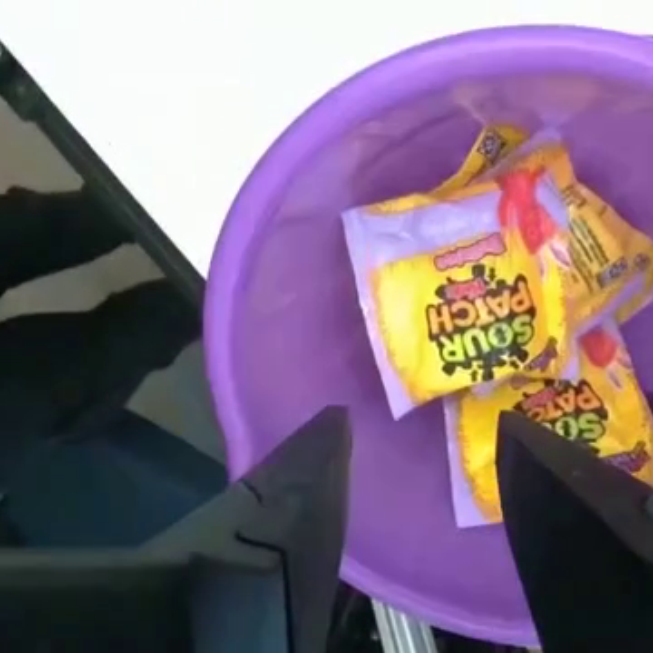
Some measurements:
**Question:** How far is the crinkled yellow packet @ 461,291 in front of your fingers, counting only the gripper's forward direction? In cm, please. Return JSON.
**Answer:** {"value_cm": 9}

**Question:** In this wrist-cam shot, is the crinkled yellow packet @ 461,291 right of the fingers? Return JSON.
**Answer:** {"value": true}

